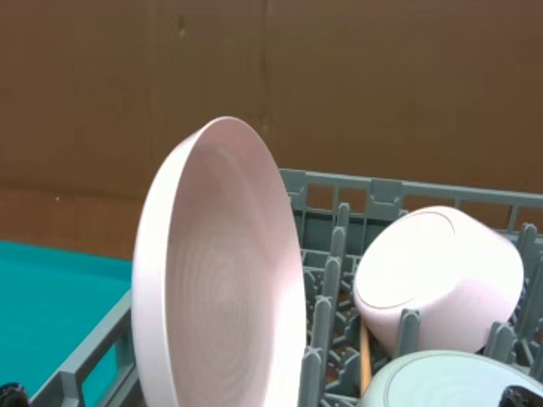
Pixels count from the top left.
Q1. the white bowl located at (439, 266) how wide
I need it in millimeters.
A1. 104 mm.

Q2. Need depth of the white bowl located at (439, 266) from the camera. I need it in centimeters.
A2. 30.5 cm.

